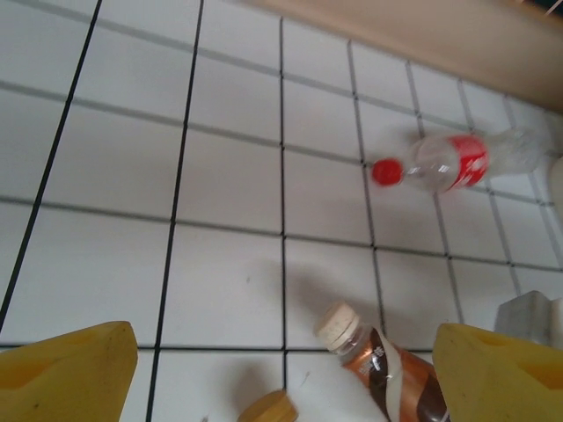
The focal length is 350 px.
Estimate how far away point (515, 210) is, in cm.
46.7
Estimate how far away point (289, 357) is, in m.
0.28
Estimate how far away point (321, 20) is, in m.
0.49
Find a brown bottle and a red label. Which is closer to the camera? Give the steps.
Brown bottle: pixel (401, 381), depth ≈ 22.4 cm
Red label: pixel (470, 147), depth ≈ 38.5 cm
Compare the depths: 22.4 < 38.5
Closer to the camera: brown bottle
